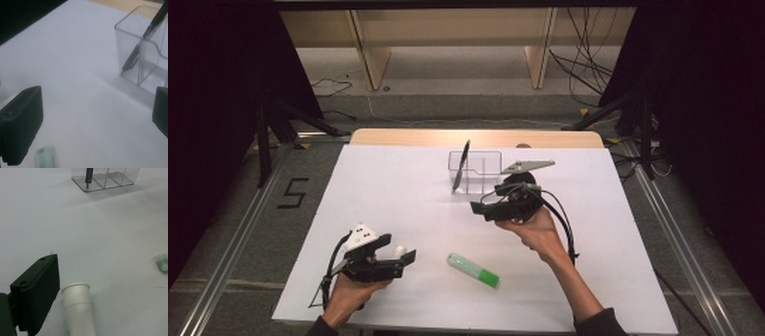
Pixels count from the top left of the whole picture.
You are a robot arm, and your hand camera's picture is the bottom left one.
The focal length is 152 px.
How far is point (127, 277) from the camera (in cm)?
17.5
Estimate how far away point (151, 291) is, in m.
0.17
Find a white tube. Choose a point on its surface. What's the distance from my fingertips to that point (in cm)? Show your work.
Where the fingertips would meet: pixel (116, 260), depth ≈ 11.2 cm
White tube: pixel (78, 308), depth ≈ 12.2 cm
Ahead = object depth − fingertip depth = 12.2 − 11.2 = 1.0 cm
Right of the fingertips ≈ -3.0 cm
Down from the fingertips ≈ 3.9 cm
Distance = √(ahead² + right² + down²) = √(1.0² + (-3.0)² + 3.9²) = 5.0 cm
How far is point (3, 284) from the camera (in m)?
0.14
